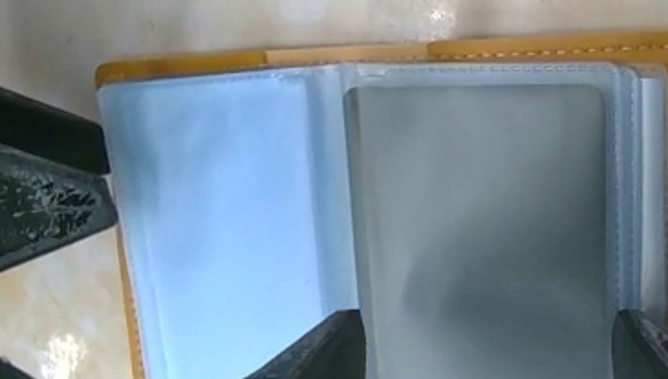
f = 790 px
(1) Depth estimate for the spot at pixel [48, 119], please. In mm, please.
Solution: 212 millimetres
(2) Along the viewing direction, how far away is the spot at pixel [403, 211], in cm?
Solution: 16.6 centimetres
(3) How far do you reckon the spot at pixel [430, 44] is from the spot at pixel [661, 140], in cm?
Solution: 5.3 centimetres
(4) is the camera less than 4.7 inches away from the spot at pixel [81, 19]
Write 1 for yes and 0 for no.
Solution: 0
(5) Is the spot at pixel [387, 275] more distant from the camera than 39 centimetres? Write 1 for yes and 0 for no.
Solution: 0
